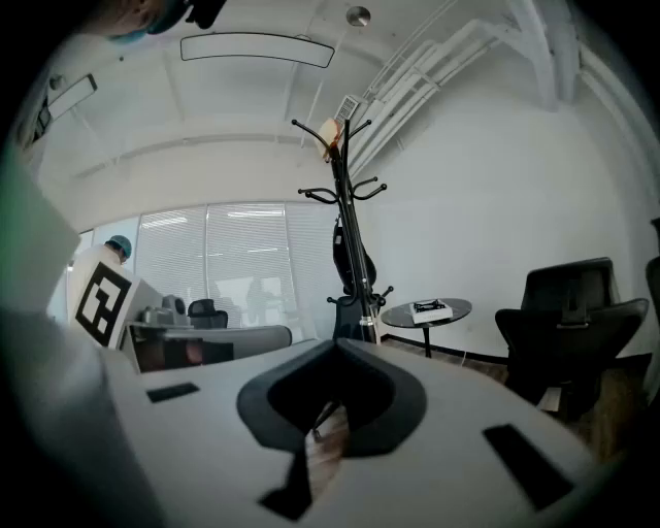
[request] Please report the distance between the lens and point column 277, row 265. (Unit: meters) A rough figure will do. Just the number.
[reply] 1.94
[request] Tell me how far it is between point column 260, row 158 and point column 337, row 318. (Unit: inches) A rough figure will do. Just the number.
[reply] 101
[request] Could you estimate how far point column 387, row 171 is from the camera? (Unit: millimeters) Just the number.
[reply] 2110
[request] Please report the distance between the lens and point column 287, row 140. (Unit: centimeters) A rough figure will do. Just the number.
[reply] 217
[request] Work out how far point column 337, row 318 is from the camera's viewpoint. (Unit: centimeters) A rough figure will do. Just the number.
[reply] 157
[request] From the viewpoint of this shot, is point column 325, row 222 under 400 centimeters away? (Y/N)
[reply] Y.
